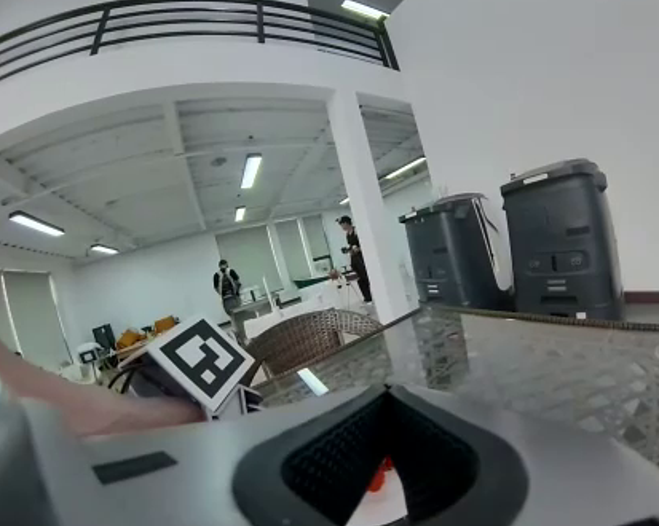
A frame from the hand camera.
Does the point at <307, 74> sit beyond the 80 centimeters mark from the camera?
yes
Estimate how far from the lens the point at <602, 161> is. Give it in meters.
0.848 meters
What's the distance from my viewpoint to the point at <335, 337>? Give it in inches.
33.0 inches
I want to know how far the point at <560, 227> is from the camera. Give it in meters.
0.782 meters
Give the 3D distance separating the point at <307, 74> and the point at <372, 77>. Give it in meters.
0.710 meters
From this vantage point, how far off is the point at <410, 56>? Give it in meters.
2.013 meters
